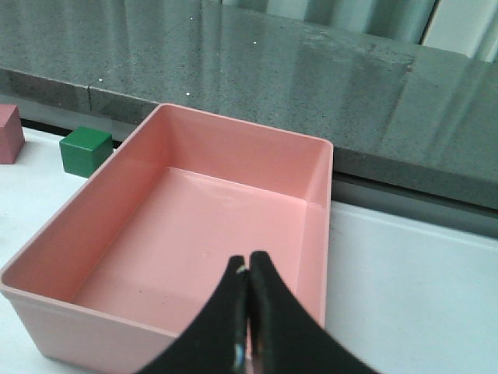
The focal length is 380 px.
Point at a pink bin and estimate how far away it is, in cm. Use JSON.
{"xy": [203, 187], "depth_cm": 53.9}
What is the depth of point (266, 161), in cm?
52.7
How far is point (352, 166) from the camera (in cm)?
52.3
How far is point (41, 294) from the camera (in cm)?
32.3
